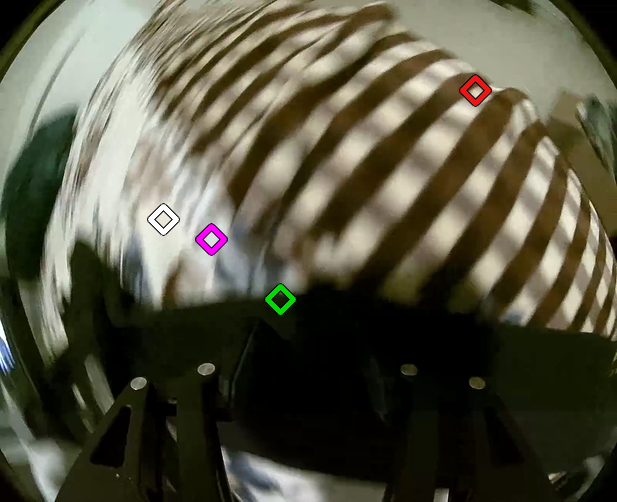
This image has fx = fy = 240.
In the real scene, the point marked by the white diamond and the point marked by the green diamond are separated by 12.1 cm, point to point.
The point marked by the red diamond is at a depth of 8.6 cm.
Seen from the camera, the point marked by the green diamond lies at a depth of 12.5 cm.
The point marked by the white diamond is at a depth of 16.5 cm.
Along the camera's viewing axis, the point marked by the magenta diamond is 14.3 cm out.
